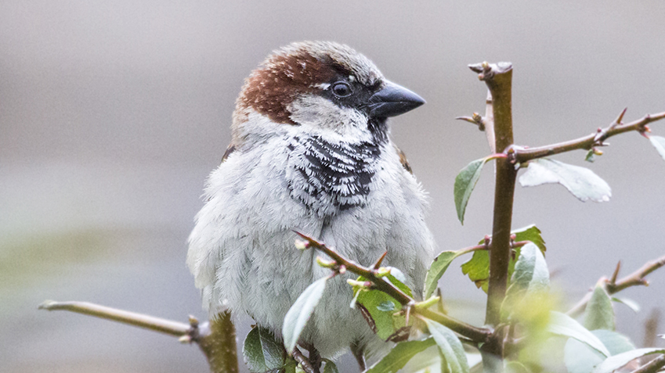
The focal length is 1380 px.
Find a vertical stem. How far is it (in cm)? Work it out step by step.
Position in the image: (500, 188)
Edge pixels: (496, 324), (502, 63)
Size in the image = √((502 − 496)² + (324 − 63)²) = 261 px
Physical size ≈ 5.5 cm
Distance from the camera = focal length × physical size / size in the image = 1380 × 5.5 / 261 = 29.1 cm
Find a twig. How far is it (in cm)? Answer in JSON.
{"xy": [658, 360], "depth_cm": 28.5}
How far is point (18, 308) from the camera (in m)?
0.279
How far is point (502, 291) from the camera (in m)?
0.295
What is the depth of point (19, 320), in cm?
27.8
